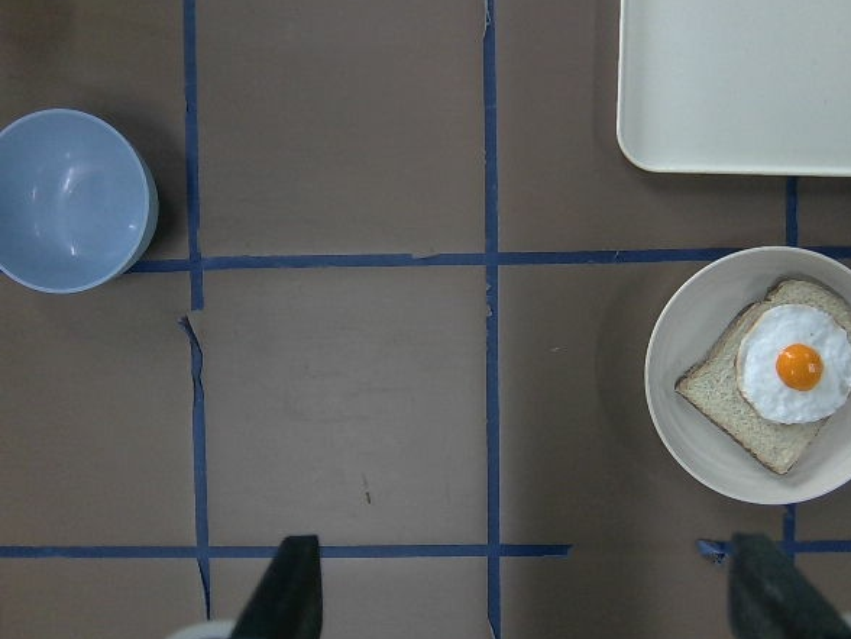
(1) Would the NumPy slice img[:, img.shape[1] // 2:] include the plate at <738, 280>?
Solution: Yes.
(2) If a hook dragged the plate at <738, 280> horizontally until it reached the nearer side edge of the picture, would it move right or left?
Solution: Right.
